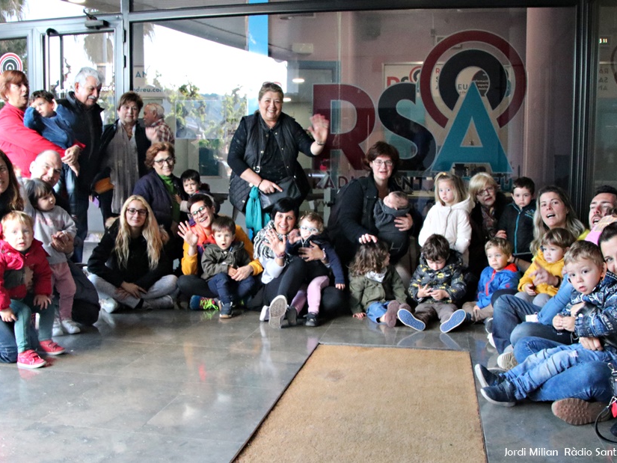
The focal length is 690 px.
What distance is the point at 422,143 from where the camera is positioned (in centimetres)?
645

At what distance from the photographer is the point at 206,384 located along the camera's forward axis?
12.4ft

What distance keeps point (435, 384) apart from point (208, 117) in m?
3.97

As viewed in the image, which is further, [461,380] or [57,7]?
[57,7]

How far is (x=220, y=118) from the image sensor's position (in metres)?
6.77

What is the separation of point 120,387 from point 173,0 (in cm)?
437

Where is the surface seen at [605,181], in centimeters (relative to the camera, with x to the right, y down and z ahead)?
(250, -42, 578)

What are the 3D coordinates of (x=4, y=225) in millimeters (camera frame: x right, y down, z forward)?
(-1803, -35, 4065)

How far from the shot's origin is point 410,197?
6427 mm

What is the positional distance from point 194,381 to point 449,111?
12.4 ft

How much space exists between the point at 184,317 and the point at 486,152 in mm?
3105

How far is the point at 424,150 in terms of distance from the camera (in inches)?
254

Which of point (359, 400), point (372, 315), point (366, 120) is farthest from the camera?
point (366, 120)

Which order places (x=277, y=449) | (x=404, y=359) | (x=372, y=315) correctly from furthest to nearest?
(x=372, y=315) → (x=404, y=359) → (x=277, y=449)

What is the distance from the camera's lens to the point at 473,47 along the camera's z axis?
633cm

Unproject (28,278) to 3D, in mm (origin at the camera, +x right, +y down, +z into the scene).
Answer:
(-1728, 291, 4230)

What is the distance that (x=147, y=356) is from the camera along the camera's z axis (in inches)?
171

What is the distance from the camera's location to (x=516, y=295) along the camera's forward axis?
4.48 meters

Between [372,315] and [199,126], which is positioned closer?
[372,315]

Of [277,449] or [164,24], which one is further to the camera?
[164,24]

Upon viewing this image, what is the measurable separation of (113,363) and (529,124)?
4.21 meters

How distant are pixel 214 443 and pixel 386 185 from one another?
341cm

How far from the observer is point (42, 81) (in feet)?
22.9
